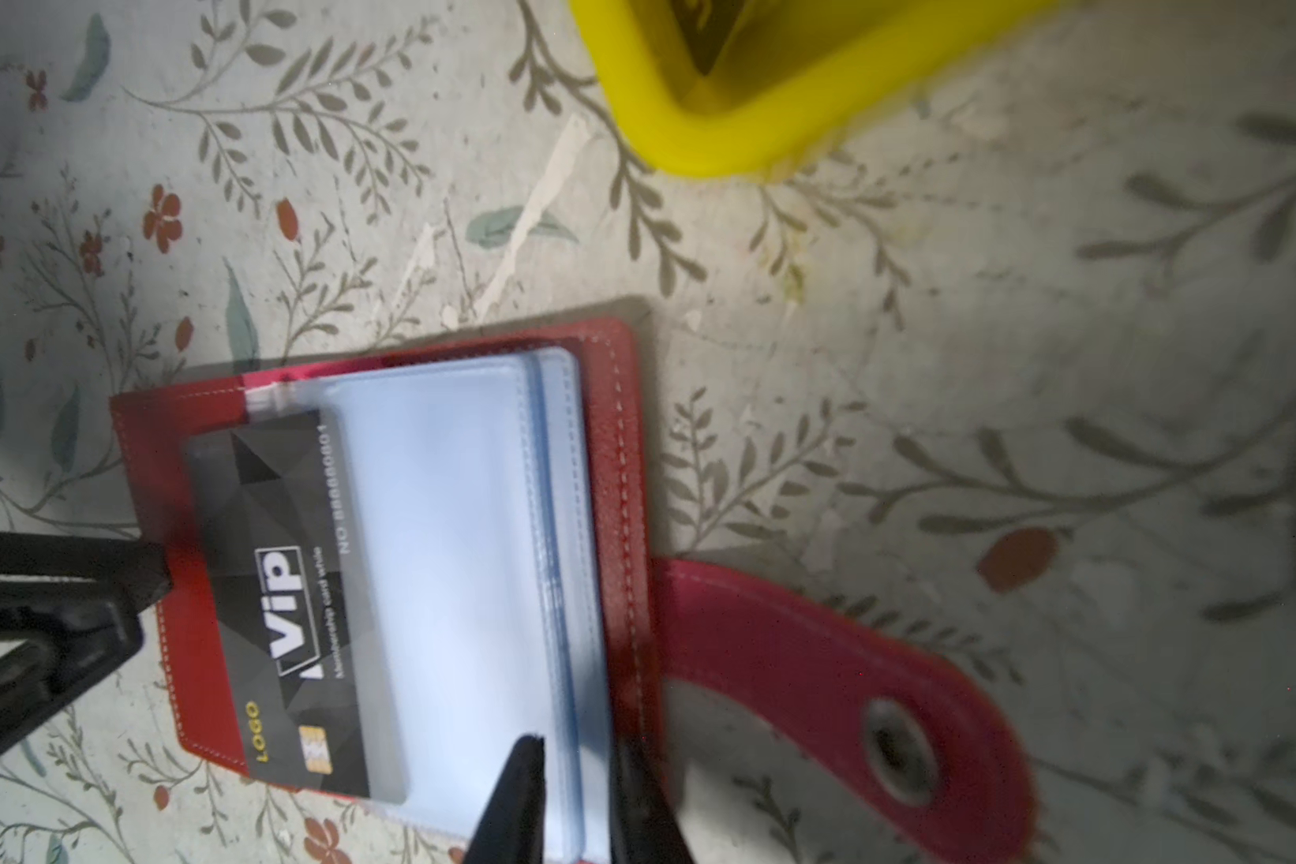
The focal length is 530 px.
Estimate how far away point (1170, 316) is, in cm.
6.8
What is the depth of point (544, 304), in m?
0.103
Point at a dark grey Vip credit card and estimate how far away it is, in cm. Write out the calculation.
Pixel: (270, 514)
Endpoints: (253, 424), (329, 792)
Size in the image = sqrt((329 - 253)^2 + (792 - 424)^2) = 376 px
Real size ≈ 8.0 cm
Distance = focal length * real size / size in the image = 530 * 8.0 / 376 = 11.3 cm
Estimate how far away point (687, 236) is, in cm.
9.1
